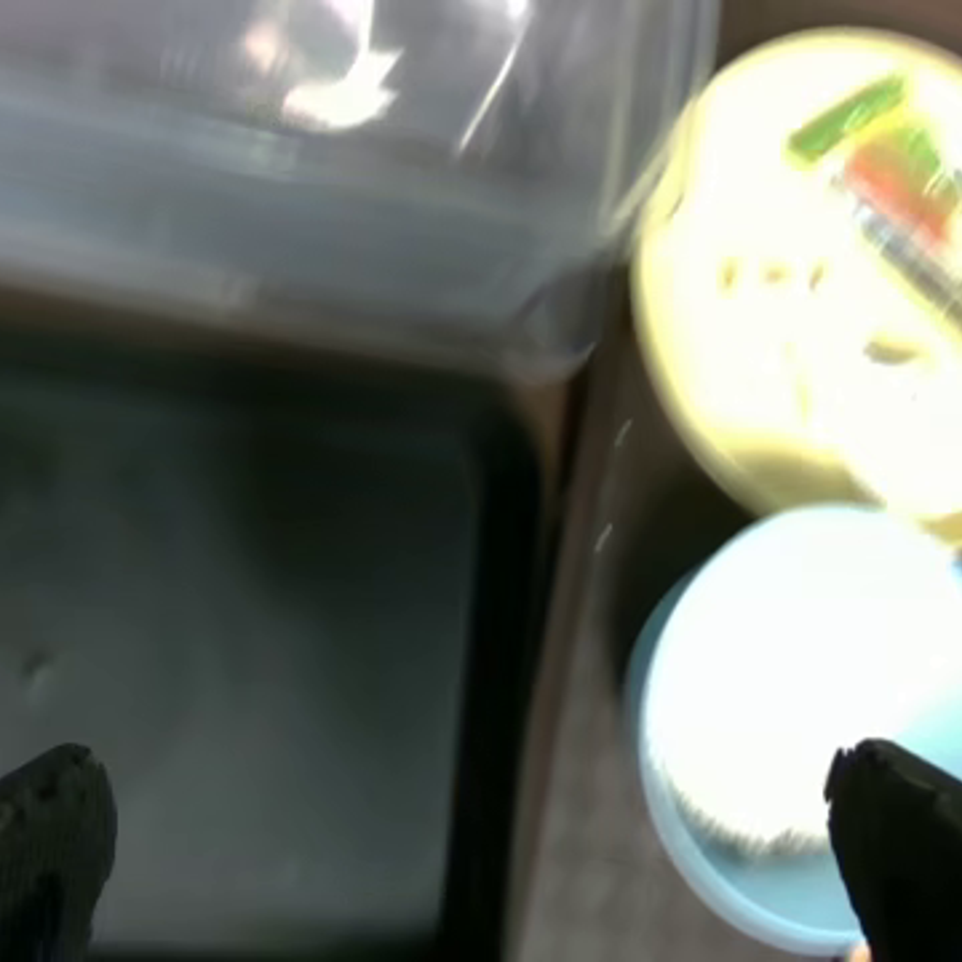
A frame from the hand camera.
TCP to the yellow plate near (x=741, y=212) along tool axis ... 25.0 cm
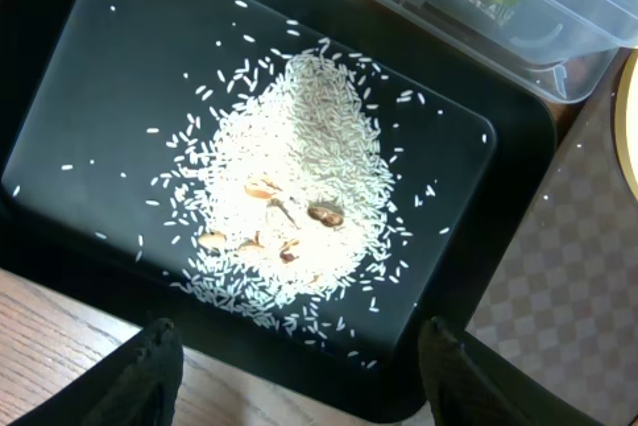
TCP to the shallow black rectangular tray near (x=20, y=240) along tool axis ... 12.3 cm
